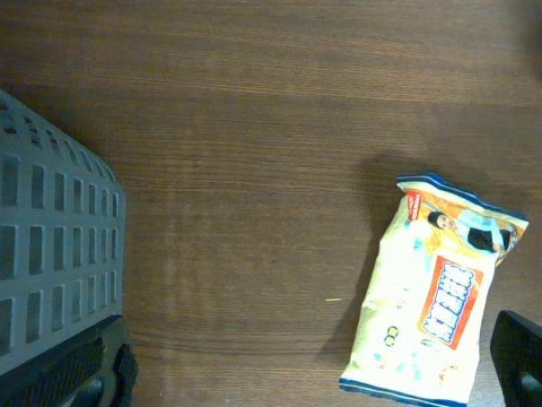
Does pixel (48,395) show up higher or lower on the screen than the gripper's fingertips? lower
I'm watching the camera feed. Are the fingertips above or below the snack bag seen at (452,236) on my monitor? below
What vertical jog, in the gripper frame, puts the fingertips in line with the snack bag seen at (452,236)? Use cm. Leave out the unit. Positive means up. -10.4
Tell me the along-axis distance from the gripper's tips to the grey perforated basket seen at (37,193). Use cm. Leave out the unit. 11.3
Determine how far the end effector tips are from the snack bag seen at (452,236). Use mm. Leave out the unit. 275
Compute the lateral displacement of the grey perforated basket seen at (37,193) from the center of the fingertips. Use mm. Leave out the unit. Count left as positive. 154
